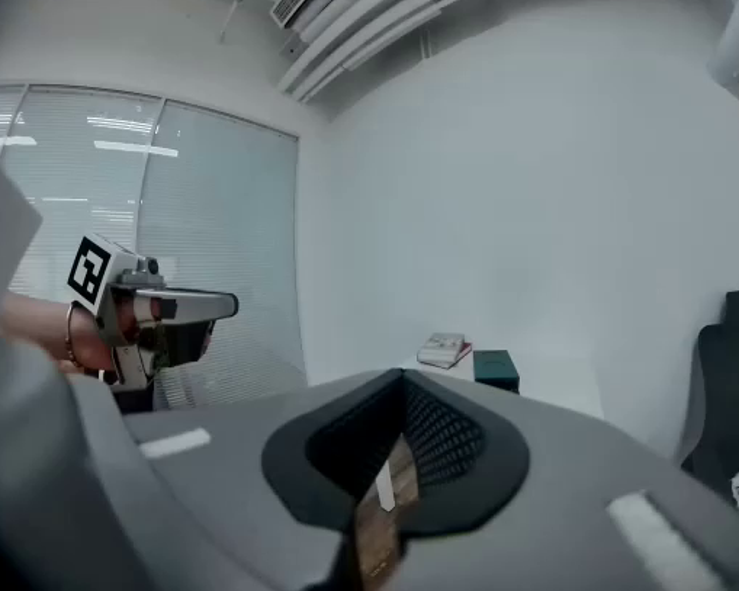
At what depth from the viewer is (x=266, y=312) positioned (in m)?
1.581

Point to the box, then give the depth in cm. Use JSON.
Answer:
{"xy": [495, 366], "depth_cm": 71.4}

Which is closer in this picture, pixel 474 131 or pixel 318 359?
pixel 474 131

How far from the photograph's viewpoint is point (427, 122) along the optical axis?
1.049m

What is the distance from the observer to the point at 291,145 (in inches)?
61.47

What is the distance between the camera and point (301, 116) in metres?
1.551

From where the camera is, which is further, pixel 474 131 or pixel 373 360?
pixel 373 360

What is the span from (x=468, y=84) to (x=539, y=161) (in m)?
0.657

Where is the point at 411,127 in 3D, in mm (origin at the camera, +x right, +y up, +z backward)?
(242, 1073, -1135)

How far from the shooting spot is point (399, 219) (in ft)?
4.238

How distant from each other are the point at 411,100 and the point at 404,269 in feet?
3.766

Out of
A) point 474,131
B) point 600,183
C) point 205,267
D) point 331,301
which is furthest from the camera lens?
point 331,301

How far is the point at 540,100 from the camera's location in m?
0.593

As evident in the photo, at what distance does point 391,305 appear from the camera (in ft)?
4.666

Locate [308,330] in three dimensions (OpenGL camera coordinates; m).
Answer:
(-0.491, -0.284, -1.780)

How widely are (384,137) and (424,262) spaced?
0.956m

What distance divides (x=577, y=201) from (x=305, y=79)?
6.768 feet

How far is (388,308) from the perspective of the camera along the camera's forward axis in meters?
1.442
